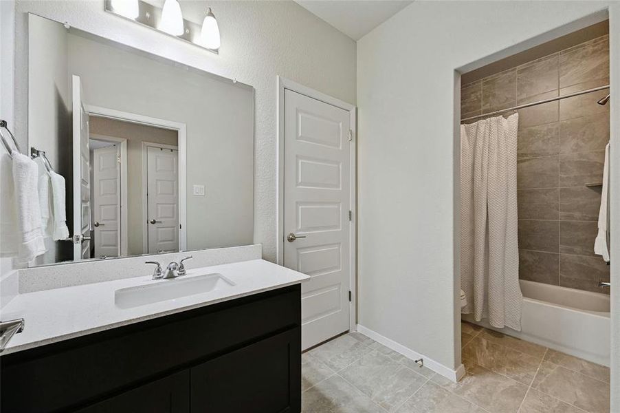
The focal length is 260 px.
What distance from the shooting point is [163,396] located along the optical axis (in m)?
0.95

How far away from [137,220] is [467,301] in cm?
296

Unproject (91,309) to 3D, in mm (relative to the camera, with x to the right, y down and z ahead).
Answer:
(-795, 373, 953)

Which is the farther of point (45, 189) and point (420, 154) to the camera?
point (420, 154)

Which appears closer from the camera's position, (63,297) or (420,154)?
(63,297)

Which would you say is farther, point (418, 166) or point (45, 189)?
point (418, 166)

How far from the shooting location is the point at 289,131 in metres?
2.05

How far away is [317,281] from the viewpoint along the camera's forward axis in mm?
2230

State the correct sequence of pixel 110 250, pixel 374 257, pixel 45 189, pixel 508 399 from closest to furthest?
pixel 45 189 → pixel 110 250 → pixel 508 399 → pixel 374 257

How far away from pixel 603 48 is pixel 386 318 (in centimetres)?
297

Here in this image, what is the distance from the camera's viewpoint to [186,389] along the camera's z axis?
1.00m

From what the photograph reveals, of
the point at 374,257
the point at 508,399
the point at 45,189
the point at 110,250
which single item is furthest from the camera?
the point at 374,257

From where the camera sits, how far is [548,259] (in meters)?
2.62

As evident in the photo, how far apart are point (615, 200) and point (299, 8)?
2.35 m

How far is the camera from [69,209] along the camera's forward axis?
1226 mm

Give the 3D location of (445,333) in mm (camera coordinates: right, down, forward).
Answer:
(955, 896, 1856)

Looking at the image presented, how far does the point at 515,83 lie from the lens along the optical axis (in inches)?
107

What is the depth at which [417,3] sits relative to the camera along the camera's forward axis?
6.59 ft

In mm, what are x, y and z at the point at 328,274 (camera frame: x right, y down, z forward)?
(166, 596, 2311)

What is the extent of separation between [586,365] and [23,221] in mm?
3289

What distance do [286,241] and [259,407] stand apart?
1.05 metres

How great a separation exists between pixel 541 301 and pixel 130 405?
298 centimetres

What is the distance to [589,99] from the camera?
2.37 metres
